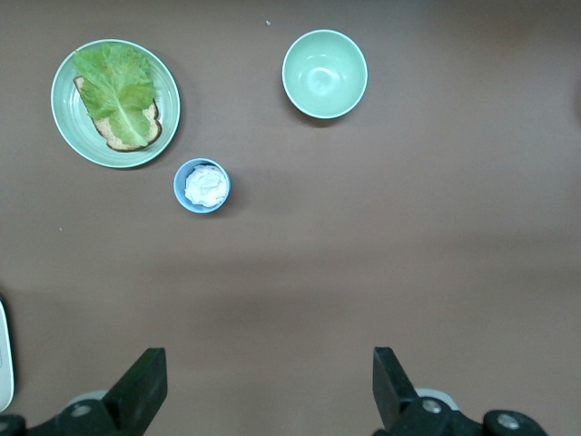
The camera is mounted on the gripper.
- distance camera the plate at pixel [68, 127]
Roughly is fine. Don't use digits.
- Twenty-two inches.
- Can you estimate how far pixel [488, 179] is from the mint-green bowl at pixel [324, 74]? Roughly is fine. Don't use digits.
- Fourteen inches.
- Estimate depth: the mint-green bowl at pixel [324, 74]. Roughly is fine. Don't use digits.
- Twenty-three inches.
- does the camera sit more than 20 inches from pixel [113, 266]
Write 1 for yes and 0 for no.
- 1
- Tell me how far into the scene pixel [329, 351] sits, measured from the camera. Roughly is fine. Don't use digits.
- Twenty-six inches.
